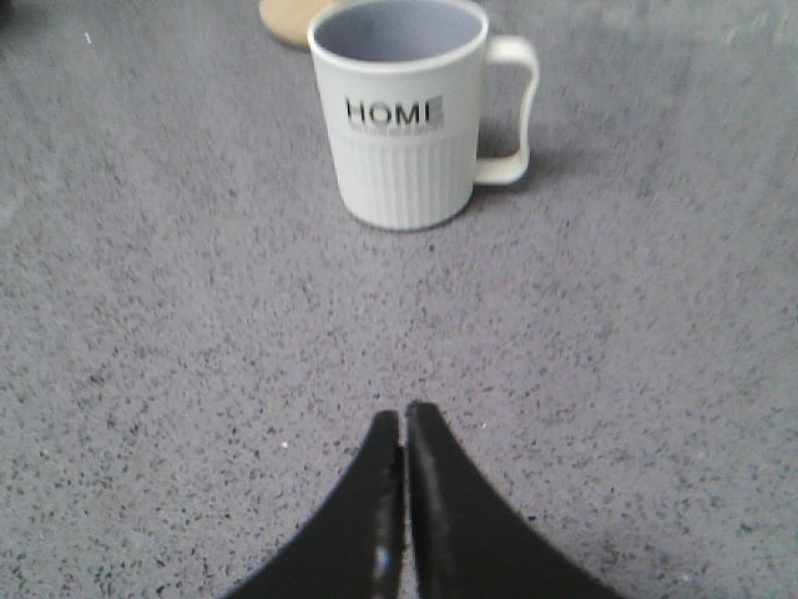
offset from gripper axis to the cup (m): 0.01 to the right / 0.02 up
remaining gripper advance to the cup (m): 0.19
